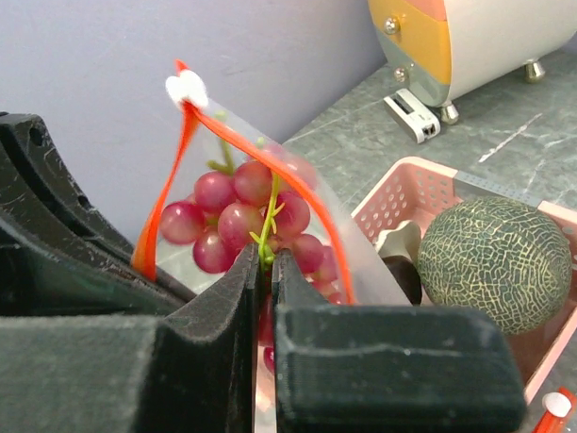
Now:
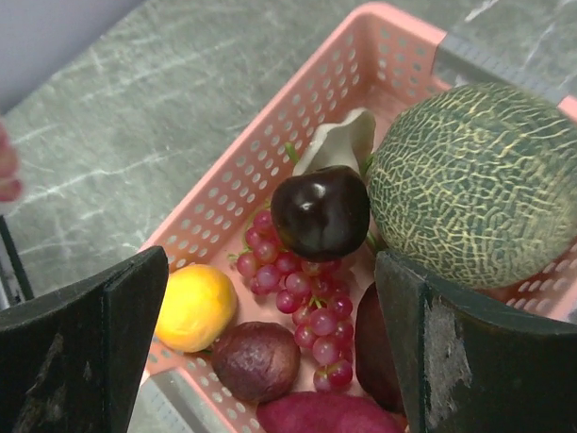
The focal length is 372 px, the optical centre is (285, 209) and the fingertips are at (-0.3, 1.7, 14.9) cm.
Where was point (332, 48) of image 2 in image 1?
[384, 185]
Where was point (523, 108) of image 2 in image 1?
[504, 207]
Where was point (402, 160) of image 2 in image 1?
[434, 243]
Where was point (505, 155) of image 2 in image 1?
[495, 233]
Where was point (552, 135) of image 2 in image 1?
[525, 220]
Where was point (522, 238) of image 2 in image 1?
[519, 284]
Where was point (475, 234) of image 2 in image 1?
[487, 283]
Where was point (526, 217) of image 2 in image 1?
[517, 269]
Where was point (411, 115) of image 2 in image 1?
[438, 218]
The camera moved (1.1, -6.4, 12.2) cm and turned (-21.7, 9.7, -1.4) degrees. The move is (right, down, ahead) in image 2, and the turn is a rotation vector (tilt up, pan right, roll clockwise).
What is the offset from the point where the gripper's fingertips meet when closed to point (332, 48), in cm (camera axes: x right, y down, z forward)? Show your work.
Same point in image 1: (384, 185)
Lens distortion: small
With the camera's turn undone = (384, 185) rotated by (21.7, -9.7, 1.4) degrees = (327, 37)
Shift in y = 37 - 48 = -11 px
Pixels from centre = 37 - 209 = -172 px
Depth = (focal length × move down - pixels from centre × move ahead) / shift = (372 × (-6.4) - (-172) × 12.2) / (-11) = (-2380.8 - (-2098.4)) / (-11) = -282.4 / (-11) = 25.7 cm
Right of the camera = (x - centre x) × depth / focal length = (332 - 285) × 25.7 / 372 = 3.2 cm
Down from the camera = (y - centre y) × depth / focal length = (48 - 209) × 25.7 / 372 = -11.1 cm
From the fingertips = (right, down, depth) - fingertips = (3.2, -11.1, 25.7) - (-0.3, 1.7, 14.9) = (3.5, -12.8, 10.8) cm
Would the fingertips close on that exact spot? no
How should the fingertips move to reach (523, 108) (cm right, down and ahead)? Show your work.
Same point in image 1: (504, 207)
Lens distortion: small
With the camera's turn undone = (504, 207) rotated by (21.7, -9.7, 1.4) degrees = (440, 70)
Shift in x = 440 - 523 = -83 px
Pixels from centre = 440 - 285 = 155 px
Depth = (focal length × move right - pixels from centre × move ahead) / shift = (372 × 1.1 - 155 × 12.2) / (-83) = (409.2 - 1891) / (-83) = -1481.8 / (-83) = 17.9 cm
Right of the camera ≈ 11.7 cm
Down from the camera ≈ -4.9 cm
From the fingertips = (right, down, depth) - fingertips = (11.7, -4.9, 17.9) - (-0.3, 1.7, 14.9) = (12.0, -6.6, 3.0) cm
Would the fingertips close on that exact spot? no
